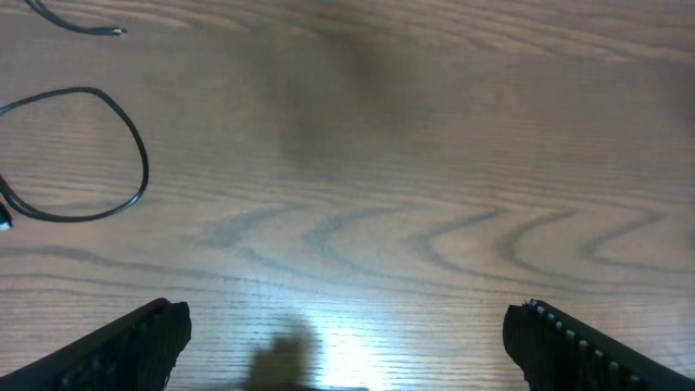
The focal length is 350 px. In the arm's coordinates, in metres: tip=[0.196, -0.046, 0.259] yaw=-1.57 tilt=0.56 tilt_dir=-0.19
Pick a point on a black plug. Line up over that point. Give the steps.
Black plug: pixel (5, 217)
Spot straight below the gripper: (318, 252)
Gap right in the image: about -0.295 m
Gap up in the image: about 0.030 m
Image right, in the arm's axes = (cos(yaw), sin(yaw)) = (cos(-1.57), sin(-1.57)) = (0.001, -1.000)
Image up, in the arm's axes = (-sin(yaw), cos(yaw)) = (1.000, 0.001)
Move = gap right * image right + gap up * image up = -0.295 * (0.001, -1.000) + 0.030 * (1.000, 0.001) = (0.030, 0.295) m
Target = tip + move = (0.196, -0.046) + (0.030, 0.295) = (0.226, 0.249) m
Length of the move = sqrt(0.030^2 + 0.295^2) = 0.297 m
Already lined up (within 0.02 m)? 0.297 >= 0.02, so no
